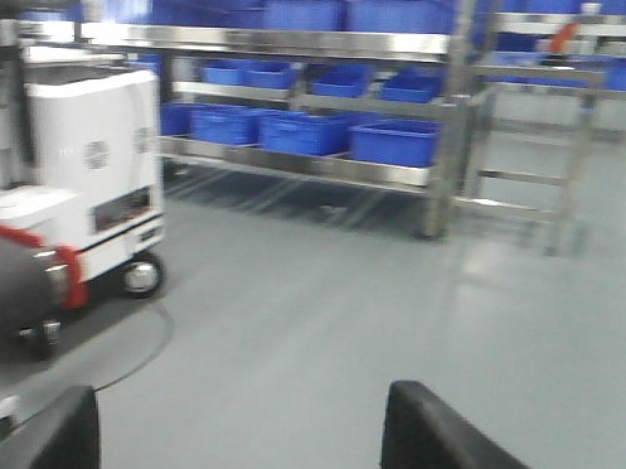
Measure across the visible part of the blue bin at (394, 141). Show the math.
Physical span ≈ 36.4 cm
Endpoints: (351, 137), (435, 145)
Apparent span = √((435 − 351)² + (145 − 137)²) = 84 px
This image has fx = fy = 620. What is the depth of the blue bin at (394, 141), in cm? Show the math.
Depth = focal length × physical span / apparent span = 620 × 36.4 / 84 = 268.7 cm
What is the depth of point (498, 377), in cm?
189.2
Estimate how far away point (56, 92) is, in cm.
181.6
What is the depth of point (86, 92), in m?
1.860
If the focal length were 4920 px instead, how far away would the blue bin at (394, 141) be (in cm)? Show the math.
Depth = focal length × physical span / apparent span = 4920 × 36.4 / 84 = 2132.0 cm
